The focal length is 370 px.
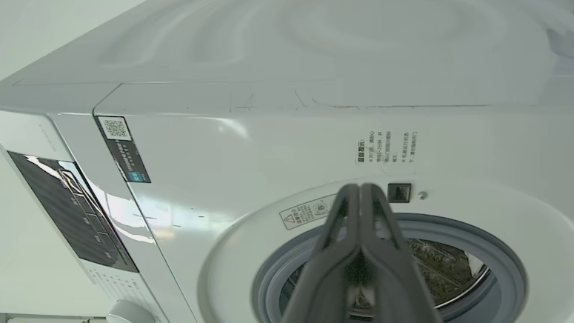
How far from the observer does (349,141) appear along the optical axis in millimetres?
288

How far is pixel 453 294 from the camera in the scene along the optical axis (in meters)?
0.574

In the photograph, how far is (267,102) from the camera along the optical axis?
0.959ft

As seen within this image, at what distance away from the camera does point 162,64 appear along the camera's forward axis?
0.378 metres

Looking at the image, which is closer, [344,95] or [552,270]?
[344,95]

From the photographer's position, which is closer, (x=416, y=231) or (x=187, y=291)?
(x=416, y=231)

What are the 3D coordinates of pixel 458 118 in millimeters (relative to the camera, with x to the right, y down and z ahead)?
(129, -33, 260)

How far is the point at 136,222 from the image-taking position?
382 mm

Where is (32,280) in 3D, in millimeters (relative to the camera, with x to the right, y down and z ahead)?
(-980, 465, 1578)

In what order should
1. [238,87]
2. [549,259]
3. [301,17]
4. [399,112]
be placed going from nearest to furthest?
[399,112], [238,87], [549,259], [301,17]

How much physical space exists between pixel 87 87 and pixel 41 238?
1.289 m

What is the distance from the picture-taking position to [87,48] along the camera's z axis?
1.433 feet

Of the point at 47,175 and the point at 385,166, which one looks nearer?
the point at 385,166

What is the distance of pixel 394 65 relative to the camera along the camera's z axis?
0.333 m

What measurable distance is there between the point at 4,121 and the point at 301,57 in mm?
256

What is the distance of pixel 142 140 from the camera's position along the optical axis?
32.0cm

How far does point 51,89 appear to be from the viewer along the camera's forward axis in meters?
0.354

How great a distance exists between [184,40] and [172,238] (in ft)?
0.717

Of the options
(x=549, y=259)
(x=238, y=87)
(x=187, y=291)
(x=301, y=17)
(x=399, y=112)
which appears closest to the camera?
(x=399, y=112)

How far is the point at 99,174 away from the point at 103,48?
159 millimetres

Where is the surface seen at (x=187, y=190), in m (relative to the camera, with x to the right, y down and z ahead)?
(-0.087, 0.026, 0.345)

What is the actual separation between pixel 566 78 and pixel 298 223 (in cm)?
28.3

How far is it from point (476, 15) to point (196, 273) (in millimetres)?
483
